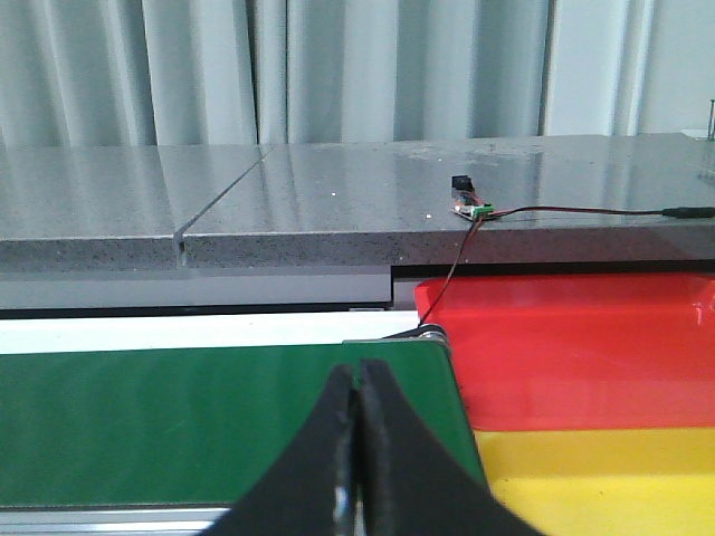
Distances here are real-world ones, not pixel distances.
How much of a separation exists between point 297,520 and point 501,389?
16.72 inches

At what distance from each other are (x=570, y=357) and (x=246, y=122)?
88.4 cm

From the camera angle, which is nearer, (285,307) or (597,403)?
(597,403)

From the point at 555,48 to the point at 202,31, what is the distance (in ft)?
2.374

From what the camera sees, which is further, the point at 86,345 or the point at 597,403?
the point at 86,345

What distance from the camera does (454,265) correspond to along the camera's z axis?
1.865ft

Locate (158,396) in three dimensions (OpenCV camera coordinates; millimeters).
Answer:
(-122, 89, 347)

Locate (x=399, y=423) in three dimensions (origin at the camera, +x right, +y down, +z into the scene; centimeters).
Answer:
(0.7, 2.6, 8.6)

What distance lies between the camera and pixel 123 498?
269 mm

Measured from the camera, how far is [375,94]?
46.56 inches

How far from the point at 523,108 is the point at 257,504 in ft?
4.061

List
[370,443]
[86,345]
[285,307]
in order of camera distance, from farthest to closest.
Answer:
[285,307] > [86,345] > [370,443]

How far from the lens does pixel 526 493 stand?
34.9cm

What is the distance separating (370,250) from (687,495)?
33.5 cm

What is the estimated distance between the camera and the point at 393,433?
0.083 m

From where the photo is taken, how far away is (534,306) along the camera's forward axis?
58.6 cm

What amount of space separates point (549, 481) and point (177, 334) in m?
0.382

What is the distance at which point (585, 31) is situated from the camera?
1.123 metres

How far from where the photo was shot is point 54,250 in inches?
23.00

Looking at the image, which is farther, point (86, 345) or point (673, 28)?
point (673, 28)

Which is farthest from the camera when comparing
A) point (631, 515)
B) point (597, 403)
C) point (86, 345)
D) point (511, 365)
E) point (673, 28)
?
point (673, 28)

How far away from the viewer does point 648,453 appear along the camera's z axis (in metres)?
0.358

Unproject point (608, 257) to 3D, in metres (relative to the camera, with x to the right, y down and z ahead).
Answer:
(0.260, 0.002, 0.566)
